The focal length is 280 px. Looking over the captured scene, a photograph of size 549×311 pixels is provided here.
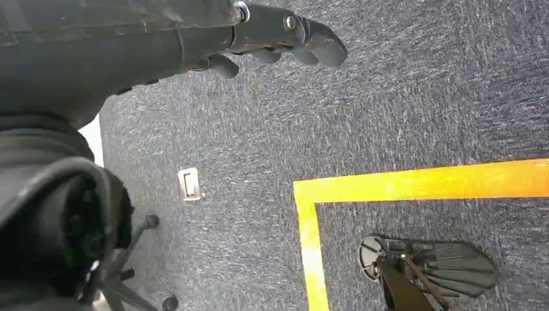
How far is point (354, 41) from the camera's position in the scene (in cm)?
62.8

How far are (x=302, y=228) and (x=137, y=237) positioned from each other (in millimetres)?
811

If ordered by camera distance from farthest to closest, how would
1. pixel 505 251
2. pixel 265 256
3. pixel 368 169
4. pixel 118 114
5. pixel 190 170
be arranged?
pixel 118 114 → pixel 190 170 → pixel 265 256 → pixel 368 169 → pixel 505 251

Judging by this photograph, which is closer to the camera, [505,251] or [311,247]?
[505,251]

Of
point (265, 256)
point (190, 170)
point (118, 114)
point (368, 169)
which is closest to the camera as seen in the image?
point (368, 169)

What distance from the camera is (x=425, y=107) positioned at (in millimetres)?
548

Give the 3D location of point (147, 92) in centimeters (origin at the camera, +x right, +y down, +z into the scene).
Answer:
(-57.9, -27.9, 121.6)

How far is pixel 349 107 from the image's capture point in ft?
2.124

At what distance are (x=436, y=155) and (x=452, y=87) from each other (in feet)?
0.432

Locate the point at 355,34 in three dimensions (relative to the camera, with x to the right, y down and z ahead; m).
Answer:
(0.172, -0.278, 0.627)

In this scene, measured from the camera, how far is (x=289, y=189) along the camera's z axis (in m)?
0.764

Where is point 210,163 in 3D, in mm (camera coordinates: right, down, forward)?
(-242, 26, 970)

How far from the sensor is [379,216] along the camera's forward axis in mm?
612

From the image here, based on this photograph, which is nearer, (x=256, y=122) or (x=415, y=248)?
(x=415, y=248)

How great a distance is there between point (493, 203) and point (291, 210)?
447mm

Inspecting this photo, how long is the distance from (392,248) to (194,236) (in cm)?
72.8

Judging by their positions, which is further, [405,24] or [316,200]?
[316,200]

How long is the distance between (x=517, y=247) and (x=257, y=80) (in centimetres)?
69.7

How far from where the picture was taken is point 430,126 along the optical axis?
544 mm

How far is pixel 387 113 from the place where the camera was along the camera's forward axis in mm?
595

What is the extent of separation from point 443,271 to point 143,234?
120.1cm

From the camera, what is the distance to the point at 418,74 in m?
0.553

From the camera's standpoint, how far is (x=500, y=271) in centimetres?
48.2
